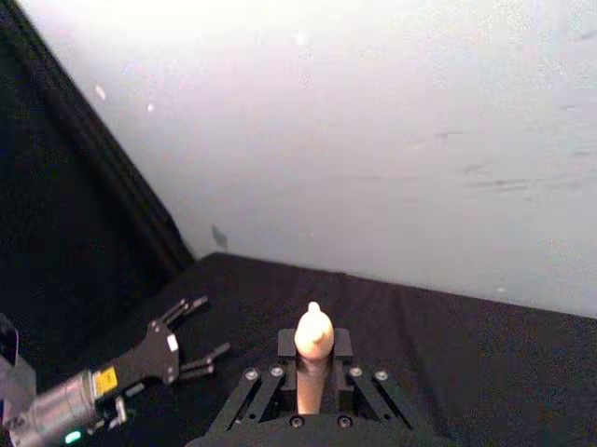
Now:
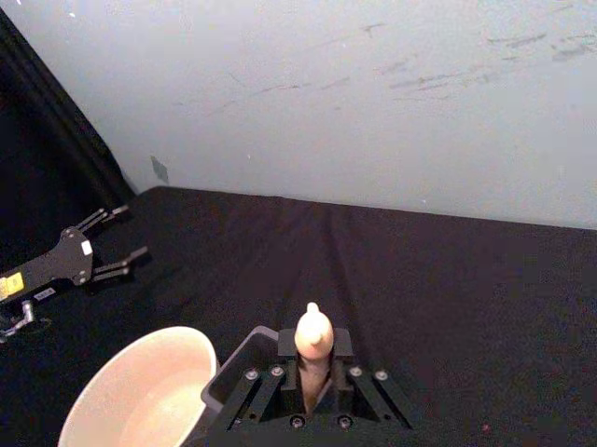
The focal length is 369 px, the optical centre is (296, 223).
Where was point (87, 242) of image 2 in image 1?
[172, 337]
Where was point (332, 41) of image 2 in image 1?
[406, 143]
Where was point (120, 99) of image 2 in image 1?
[187, 175]
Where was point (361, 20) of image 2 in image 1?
[437, 127]
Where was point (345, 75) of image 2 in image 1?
[418, 172]
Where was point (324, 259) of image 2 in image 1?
[400, 350]
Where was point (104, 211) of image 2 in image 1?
[185, 303]
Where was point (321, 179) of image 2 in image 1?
[388, 260]
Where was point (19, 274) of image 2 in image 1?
[112, 369]
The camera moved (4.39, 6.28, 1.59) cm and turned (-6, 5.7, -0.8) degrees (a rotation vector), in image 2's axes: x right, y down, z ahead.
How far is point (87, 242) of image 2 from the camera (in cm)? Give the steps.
Match in image 1: (172, 337)
Lens distortion: small
Without the rotation = (172, 337) rotated by (6, -5.7, 0.8) degrees = (132, 297)
Disparity in y = 297 - 242 = 55 px
Pixels from centre = 297 - 223 = 74 px
Depth = (focal length · move down - pixels from centre · move ahead) / disparity = (369 · 6.28 - 74 · 1.59) / 55 = (2317.32 - 117.66) / 55 = 2199.66 / 55 = 40.0 cm
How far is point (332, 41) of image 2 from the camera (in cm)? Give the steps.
Match in image 1: (406, 143)
Lens distortion: small
Without the rotation = (406, 143) rotated by (6, -5.7, 0.8) degrees = (371, 105)
Disparity in y = 105 - 41 = 64 px
Pixels from centre = 105 - 223 = -118 px
Depth = (focal length · move down - pixels from centre · move ahead) / disparity = (369 · 6.28 - (-118) · 1.59) / 64 = (2317.32 - (-187.62)) / 64 = 2504.94 / 64 = 39.1 cm
